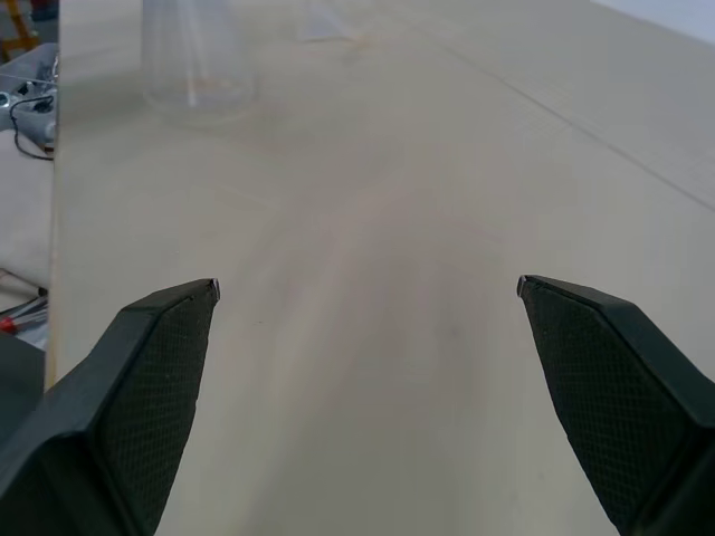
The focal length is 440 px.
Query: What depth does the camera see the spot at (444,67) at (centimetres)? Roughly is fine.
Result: 43 cm
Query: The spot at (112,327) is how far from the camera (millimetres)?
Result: 69 mm
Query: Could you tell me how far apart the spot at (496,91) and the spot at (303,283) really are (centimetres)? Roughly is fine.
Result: 29 cm
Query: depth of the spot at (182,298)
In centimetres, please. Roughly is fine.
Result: 8 cm
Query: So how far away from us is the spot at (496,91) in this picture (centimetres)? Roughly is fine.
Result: 40 cm
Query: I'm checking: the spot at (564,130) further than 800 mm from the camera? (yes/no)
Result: No
